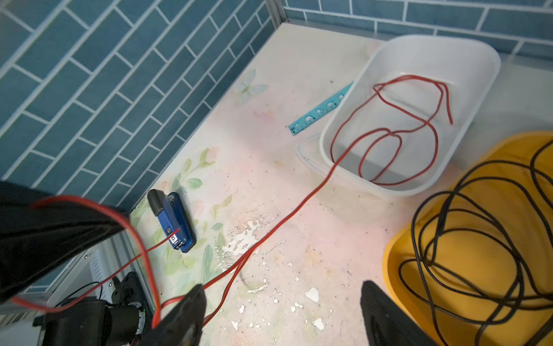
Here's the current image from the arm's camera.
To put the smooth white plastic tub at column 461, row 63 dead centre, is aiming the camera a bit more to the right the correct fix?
yes
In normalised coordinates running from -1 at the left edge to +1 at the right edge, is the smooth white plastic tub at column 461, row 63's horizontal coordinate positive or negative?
positive
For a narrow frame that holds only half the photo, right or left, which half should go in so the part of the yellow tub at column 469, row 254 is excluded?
left
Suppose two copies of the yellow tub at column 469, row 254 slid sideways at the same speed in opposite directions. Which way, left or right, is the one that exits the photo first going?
right
